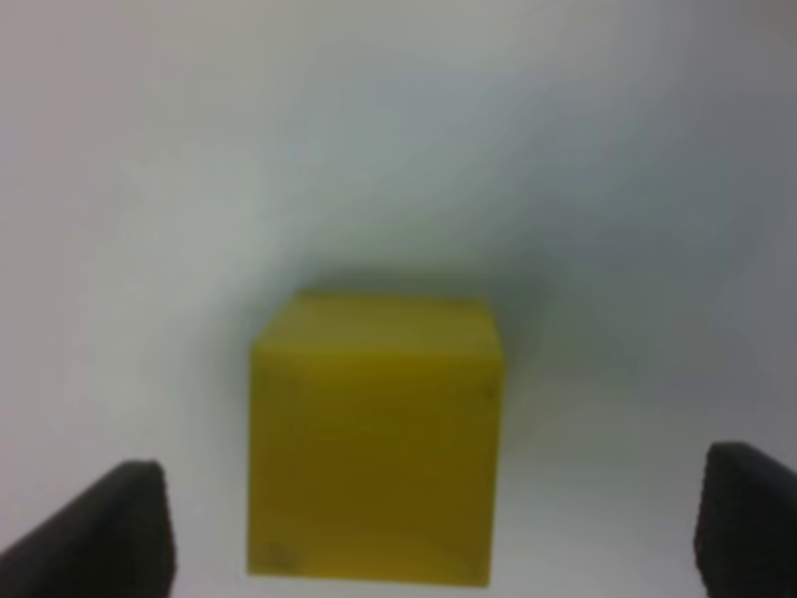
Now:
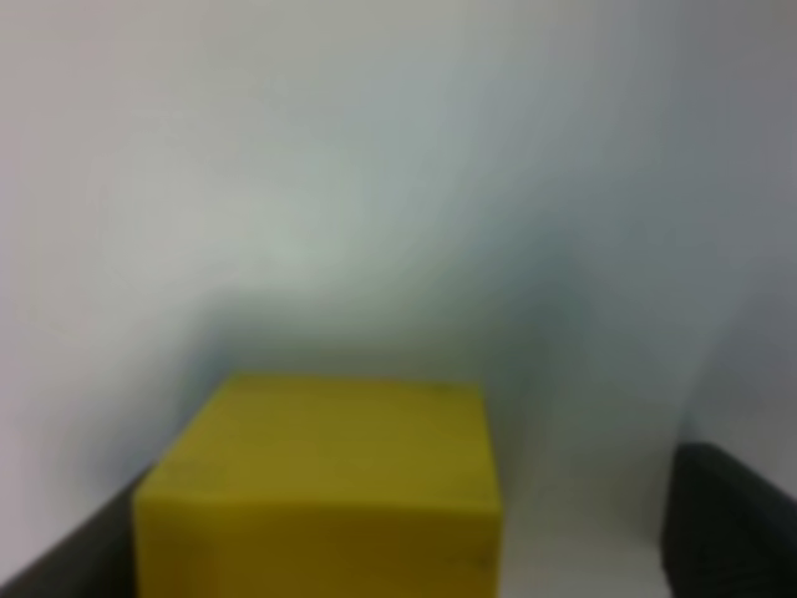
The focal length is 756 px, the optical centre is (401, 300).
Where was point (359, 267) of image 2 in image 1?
[385, 213]
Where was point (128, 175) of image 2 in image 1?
[215, 143]
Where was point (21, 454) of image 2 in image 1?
[126, 357]
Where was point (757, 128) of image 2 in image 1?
[681, 110]
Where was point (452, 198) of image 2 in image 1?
[455, 161]
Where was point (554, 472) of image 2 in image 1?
[532, 373]
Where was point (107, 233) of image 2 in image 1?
[197, 187]
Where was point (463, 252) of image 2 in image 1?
[464, 202]
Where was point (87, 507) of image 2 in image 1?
[175, 400]
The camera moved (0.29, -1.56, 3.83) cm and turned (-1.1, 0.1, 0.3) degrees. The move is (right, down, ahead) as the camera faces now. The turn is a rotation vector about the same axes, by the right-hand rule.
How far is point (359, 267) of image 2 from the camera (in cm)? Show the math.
Match in image 1: (385, 213)
Lens distortion: small
With the camera's turn undone = (385, 213) rotated by (1.1, -0.1, -0.3) degrees = (383, 198)
Shift in y = 198 - 267 = -69 px
Pixels from centre = 198 - 300 = -102 px
Depth = (focal length · move down - pixels from centre · move ahead) / shift = (756 · (-1.56) - (-102) · 3.83) / (-69) = (-1179.36 - (-390.66)) / (-69) = -788.7 / (-69) = 11.4 cm
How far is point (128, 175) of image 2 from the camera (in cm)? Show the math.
Match in image 1: (215, 143)
Lens distortion: small
With the camera's turn undone = (215, 143) rotated by (1.1, -0.1, -0.3) degrees = (212, 129)
Shift in x = 212 - 128 = 84 px
Pixels from centre = 212 - 401 = -189 px
Depth = (focal length · move right - pixels from centre · move ahead) / shift = (756 · 0.29 - (-189) · 3.83) / 84 = (219.24 - (-723.87)) / 84 = 943.11 / 84 = 11.2 cm
